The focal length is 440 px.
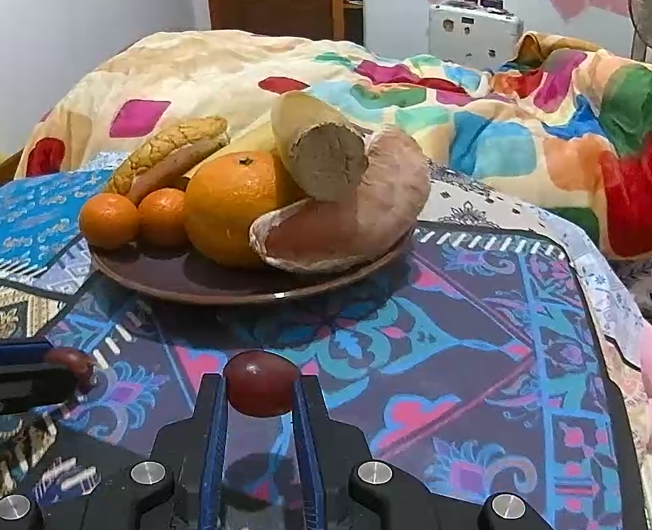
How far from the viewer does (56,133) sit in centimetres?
63.7

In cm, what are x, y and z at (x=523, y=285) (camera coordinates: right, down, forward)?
(10.9, 1.0, 22.4)

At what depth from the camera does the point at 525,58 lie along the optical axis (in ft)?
3.099

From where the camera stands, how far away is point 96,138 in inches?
23.79

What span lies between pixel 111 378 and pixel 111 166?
0.379 metres

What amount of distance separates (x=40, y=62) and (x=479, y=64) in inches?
64.79

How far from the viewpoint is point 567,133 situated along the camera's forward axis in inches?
22.12

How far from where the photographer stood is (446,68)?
37.42 inches

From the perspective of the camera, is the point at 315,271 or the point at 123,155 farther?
the point at 123,155

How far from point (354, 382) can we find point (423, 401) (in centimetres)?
2.9

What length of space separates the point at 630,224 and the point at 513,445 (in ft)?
1.430

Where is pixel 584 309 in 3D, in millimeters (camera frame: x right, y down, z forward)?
(142, 22, 210)

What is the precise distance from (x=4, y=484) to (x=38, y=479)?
0.051ft

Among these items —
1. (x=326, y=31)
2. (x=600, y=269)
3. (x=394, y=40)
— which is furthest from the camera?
(x=326, y=31)

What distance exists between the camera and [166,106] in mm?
591

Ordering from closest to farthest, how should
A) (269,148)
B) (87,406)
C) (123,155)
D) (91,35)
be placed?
(87,406) → (269,148) → (123,155) → (91,35)

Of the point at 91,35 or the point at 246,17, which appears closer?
the point at 91,35

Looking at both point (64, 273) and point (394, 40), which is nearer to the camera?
point (64, 273)

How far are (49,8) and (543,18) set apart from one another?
206.2cm

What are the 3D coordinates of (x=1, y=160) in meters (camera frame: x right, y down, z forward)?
(-1.068, -0.372, 1.151)

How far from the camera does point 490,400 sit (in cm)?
16.5

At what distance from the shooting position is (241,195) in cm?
19.6

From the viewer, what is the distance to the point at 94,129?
621 mm
